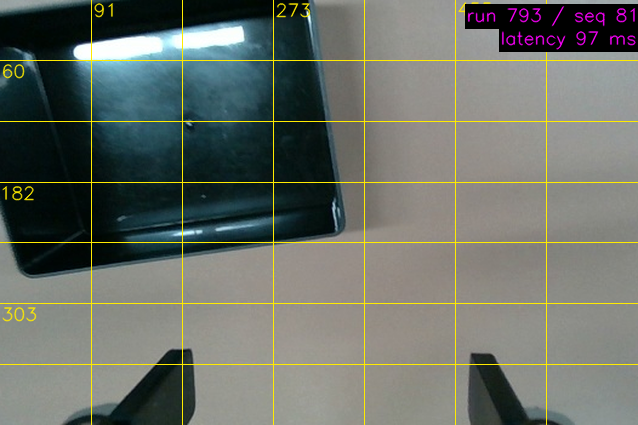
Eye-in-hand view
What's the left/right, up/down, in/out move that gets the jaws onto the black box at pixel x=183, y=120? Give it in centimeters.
19.0 centimetres left, 10.0 centimetres up and 37.3 centimetres forward to reach the black box at pixel x=183, y=120.
